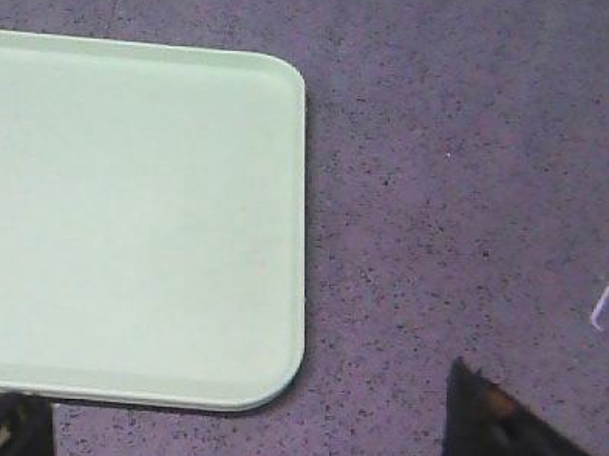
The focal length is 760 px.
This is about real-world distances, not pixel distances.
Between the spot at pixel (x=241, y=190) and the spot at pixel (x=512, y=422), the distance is 13 inches.
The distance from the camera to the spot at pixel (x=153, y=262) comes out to 15 inches.
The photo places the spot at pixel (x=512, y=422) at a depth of 4 inches.
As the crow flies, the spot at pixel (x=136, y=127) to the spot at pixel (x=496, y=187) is 8 inches.
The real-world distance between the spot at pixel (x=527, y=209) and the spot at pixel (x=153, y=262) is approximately 8 inches.
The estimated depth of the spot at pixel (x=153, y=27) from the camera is 21 inches.
